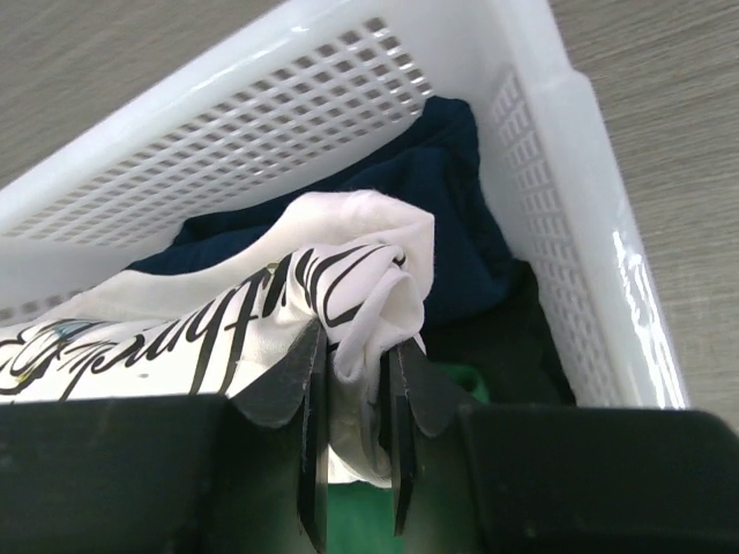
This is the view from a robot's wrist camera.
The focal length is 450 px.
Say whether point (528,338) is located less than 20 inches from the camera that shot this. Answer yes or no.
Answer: Yes
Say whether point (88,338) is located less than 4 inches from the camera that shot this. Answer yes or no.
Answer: No
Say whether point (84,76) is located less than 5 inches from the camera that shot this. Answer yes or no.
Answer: No
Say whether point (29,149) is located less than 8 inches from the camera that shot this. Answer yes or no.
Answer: No
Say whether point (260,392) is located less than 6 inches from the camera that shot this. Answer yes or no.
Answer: Yes
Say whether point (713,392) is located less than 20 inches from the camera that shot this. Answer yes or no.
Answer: Yes
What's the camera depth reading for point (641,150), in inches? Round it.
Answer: Approximately 8 inches
